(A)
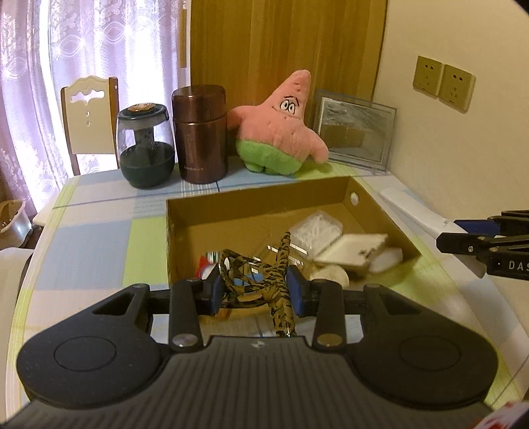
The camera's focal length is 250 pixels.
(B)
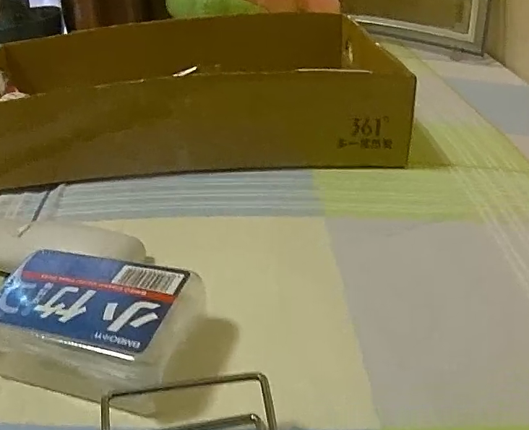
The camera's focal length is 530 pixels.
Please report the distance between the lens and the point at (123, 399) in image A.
3 centimetres.
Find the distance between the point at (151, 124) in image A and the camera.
42 centimetres.
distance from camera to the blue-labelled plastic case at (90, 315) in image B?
19 centimetres.
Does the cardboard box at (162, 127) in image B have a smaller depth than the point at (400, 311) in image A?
No.
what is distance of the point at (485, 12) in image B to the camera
59 centimetres.
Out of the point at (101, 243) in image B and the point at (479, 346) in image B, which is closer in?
The point at (479, 346) in image B.
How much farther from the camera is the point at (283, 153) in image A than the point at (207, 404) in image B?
30 centimetres.
